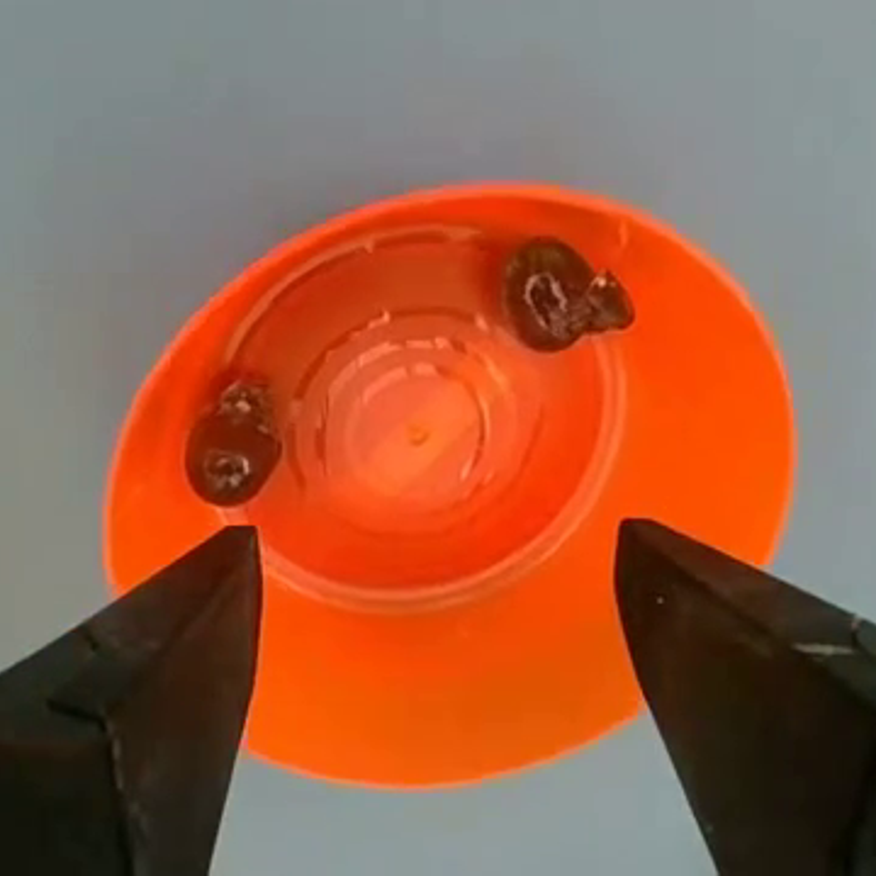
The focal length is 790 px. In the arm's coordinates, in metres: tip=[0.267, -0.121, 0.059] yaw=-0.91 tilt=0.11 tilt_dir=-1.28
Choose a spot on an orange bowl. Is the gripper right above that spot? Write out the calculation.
Orange bowl: pixel (453, 463)
Where the gripper would land: (381, 407)
Error right in the image ≈ 0.016 m
Error up in the image ≈ -0.015 m
Image right, in the arm's axes = (cos(yaw), sin(yaw)) = (cos(-0.91), sin(-0.91)) = (0.614, -0.790)
Image up, in the arm's axes = (-sin(yaw), cos(yaw)) = (0.790, 0.614)
Move = error right × image right + error up × image up = 0.016 × (0.614, -0.790) + (-0.015) × (0.790, 0.614) = (-0.002, -0.022) m
Goal = tip + move = (0.267, -0.121) + (-0.002, -0.022) = (0.265, -0.143) m
Length of the move = √((-0.002)² + (-0.022)²) = 0.022 m
Lined up (within 0.02 m)? 0.022 ≥ 0.02, so no
